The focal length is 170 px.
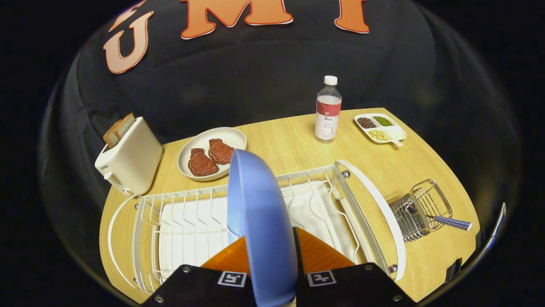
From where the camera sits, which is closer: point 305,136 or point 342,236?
point 342,236

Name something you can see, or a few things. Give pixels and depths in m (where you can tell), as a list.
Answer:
- light blue plate (263, 226)
- water bottle (328, 109)
- small wire basket (421, 216)
- wooden table (292, 145): 0.417 m
- blue checked handle (451, 222)
- white toaster (130, 161)

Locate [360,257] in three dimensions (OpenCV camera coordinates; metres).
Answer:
(0.136, 0.181, 0.178)

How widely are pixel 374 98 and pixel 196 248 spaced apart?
79.8 cm

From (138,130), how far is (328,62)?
61.4cm

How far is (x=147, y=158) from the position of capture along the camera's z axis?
1.149 feet

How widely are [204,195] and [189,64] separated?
1.471 feet

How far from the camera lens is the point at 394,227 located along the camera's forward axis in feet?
0.36

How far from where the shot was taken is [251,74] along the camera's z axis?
18.29 inches

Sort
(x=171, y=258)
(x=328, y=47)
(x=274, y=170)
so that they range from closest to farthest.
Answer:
(x=171, y=258)
(x=274, y=170)
(x=328, y=47)

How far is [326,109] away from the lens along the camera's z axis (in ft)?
1.12

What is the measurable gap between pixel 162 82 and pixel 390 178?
731 mm

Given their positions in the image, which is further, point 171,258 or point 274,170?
point 274,170

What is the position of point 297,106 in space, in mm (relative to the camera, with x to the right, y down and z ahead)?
(88, -192, 569)

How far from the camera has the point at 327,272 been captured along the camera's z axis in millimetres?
59

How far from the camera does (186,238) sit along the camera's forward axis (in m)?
0.23

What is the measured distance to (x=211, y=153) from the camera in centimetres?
39.8

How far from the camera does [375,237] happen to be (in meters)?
0.15
